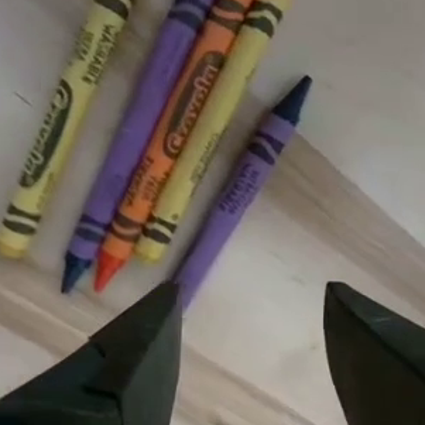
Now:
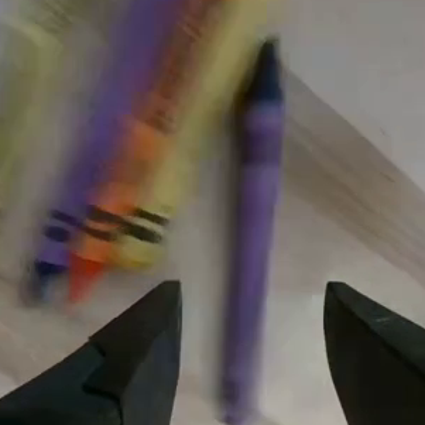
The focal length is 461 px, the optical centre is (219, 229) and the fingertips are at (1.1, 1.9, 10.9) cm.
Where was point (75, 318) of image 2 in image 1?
[99, 303]
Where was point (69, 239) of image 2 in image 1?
[99, 240]
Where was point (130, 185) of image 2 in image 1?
[149, 199]
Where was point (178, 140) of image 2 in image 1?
[186, 163]
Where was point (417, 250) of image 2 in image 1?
[369, 250]
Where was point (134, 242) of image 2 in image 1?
[150, 242]
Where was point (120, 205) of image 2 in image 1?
[141, 214]
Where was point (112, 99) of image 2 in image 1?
[137, 134]
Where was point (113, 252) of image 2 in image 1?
[133, 250]
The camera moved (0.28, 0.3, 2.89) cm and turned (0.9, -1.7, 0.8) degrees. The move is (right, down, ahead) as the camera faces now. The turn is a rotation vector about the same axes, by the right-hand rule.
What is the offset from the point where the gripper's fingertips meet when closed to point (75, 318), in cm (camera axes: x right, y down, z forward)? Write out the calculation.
In image 1: (99, 303)
Lens distortion: small
Corrected for the turn = (99, 303) rotated by (-0.9, 1.7, -0.8) degrees = (114, 311)
Disparity in x = 114 - 75 = 39 px
Pixels from centre = 114 - 219 = -105 px
Depth = (focal length * move right - pixels from centre * move ahead) / disparity = (461 * 0.28 - (-105) * 2.89) / 39 = (129.08 - (-303.45)) / 39 = 432.53 / 39 = 11.1 cm
Right of the camera = (x - centre x) * depth / focal length = (75 - 219) * 11.1 / 461 = -3.5 cm
Down from the camera = (y - centre y) * depth / focal length = (318 - 229) * 11.1 / 461 = 2.1 cm
Offset = (right, down, depth) - fingertips = (-3.5, 2.1, 11.1) - (1.1, 1.9, 10.9) = (-4.6, 0.2, 0.2) cm
Would closing now pinch that exact spot? maybe
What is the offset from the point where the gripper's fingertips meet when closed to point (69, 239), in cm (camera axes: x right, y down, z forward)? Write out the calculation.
In image 1: (99, 240)
Lens distortion: small
Corrected for the turn = (99, 240) rotated by (-0.9, 1.7, -0.8) degrees = (114, 249)
Disparity in x = 114 - 69 = 45 px
Pixels from centre = 114 - 219 = -105 px
Depth = (focal length * move right - pixels from centre * move ahead) / disparity = (461 * 0.28 - (-105) * 2.89) / 45 = (129.08 - (-303.45)) / 45 = 432.53 / 45 = 9.6 cm
Right of the camera = (x - centre x) * depth / focal length = (69 - 219) * 9.6 / 461 = -3.1 cm
Down from the camera = (y - centre y) * depth / focal length = (239 - 229) * 9.6 / 461 = 0.2 cm
Offset = (right, down, depth) - fingertips = (-3.1, 0.2, 9.6) - (1.1, 1.9, 10.9) = (-4.2, -1.7, -1.3) cm
Would closing now pinch that exact spot? no
